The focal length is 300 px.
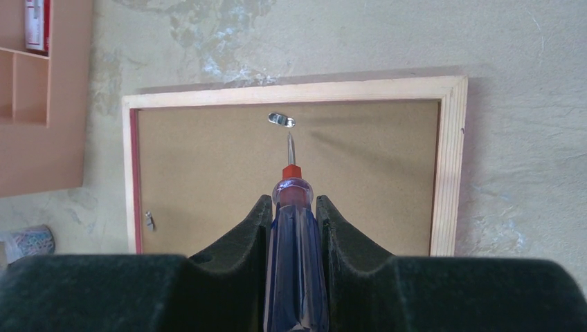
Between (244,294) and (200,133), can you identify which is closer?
(244,294)

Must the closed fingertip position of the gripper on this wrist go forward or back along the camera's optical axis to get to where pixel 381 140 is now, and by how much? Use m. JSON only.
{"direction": "forward", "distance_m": 0.071}

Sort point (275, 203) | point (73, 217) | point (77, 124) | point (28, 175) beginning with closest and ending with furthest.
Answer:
1. point (275, 203)
2. point (28, 175)
3. point (77, 124)
4. point (73, 217)

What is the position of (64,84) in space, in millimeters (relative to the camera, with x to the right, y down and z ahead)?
(-284, -105, 359)

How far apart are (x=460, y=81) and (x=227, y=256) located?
0.597ft

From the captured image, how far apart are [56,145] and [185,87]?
0.654ft

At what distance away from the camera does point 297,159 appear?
9.85 inches

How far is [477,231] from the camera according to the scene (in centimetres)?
20.5

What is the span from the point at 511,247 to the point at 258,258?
19.0 cm

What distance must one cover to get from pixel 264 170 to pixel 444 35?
0.17m

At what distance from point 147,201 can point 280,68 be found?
0.700 feet

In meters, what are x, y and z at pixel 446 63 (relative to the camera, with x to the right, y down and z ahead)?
(0.101, -0.074, 0.204)

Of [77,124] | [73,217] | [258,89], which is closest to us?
[258,89]

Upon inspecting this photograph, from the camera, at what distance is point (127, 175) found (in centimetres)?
33.7

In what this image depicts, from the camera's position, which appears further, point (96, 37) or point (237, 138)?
point (96, 37)

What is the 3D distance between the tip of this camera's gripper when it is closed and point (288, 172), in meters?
0.02

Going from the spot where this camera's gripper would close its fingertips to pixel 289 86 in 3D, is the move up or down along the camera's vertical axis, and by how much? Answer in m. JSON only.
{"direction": "up", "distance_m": 0.084}

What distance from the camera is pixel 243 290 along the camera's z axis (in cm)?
6.5

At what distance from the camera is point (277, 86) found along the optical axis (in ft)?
0.80

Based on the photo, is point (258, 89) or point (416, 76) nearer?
point (416, 76)

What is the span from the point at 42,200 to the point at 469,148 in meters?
0.58

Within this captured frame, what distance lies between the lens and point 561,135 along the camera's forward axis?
181mm

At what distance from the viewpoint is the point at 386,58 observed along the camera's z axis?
22.1 cm

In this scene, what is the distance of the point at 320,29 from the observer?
0.24 metres

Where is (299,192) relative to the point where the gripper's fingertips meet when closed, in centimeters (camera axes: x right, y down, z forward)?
(0.2, -0.5, -0.5)

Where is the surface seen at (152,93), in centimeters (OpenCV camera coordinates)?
(-16.3, -8.7, 33.2)

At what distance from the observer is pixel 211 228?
299 mm
